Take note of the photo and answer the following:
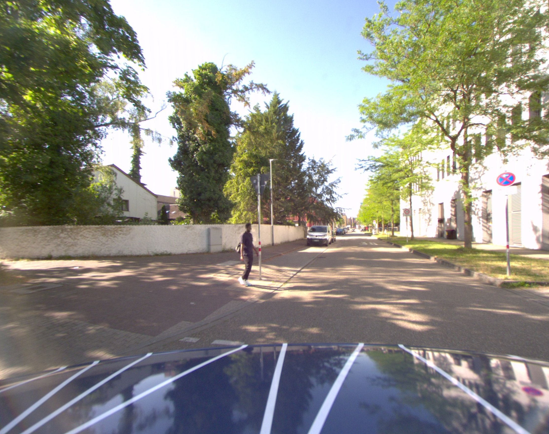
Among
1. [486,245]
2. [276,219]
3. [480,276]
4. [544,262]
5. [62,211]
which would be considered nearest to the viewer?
[480,276]

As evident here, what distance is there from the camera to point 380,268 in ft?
29.7

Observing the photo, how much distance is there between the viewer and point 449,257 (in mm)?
10393

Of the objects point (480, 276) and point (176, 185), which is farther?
point (176, 185)

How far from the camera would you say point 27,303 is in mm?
5187

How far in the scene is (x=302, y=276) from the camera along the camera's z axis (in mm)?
8163

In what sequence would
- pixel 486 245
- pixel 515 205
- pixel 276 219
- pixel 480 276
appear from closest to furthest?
1. pixel 480 276
2. pixel 515 205
3. pixel 486 245
4. pixel 276 219

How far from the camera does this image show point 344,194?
3030 cm

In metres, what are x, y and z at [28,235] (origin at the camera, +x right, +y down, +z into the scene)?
(-11.46, 0.91, 11.18)

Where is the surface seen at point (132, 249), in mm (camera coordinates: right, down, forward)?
(-6981, 1626, 11492)

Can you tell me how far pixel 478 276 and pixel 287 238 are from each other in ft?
56.4

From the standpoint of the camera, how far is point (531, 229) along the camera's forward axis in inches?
497

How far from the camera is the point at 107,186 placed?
24288mm

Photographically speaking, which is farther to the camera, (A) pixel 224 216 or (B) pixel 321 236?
(B) pixel 321 236

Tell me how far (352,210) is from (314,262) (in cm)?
2063

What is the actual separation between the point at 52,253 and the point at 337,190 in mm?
27965

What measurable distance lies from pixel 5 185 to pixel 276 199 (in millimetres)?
19112

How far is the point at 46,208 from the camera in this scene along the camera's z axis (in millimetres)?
11768

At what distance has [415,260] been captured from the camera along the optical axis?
11.3 metres

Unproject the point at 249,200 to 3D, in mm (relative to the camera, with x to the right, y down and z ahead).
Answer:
(-2234, -1539, 21564)

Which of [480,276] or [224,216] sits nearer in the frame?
[480,276]

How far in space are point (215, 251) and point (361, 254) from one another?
355 inches

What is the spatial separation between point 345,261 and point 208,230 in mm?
7842
